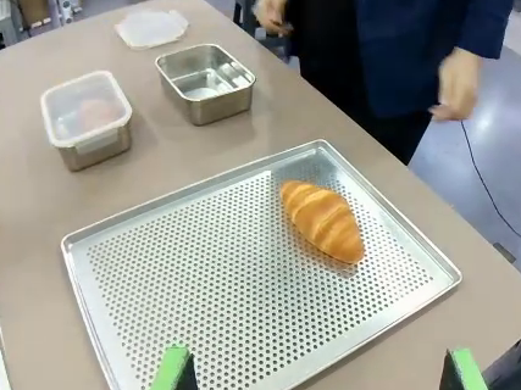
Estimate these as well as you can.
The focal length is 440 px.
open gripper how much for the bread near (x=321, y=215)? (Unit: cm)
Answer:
6.3 cm
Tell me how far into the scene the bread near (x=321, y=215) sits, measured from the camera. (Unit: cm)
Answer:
51.4 cm
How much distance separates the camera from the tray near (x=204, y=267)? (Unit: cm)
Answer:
50.7 cm
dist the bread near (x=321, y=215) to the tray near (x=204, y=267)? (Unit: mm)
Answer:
150 mm
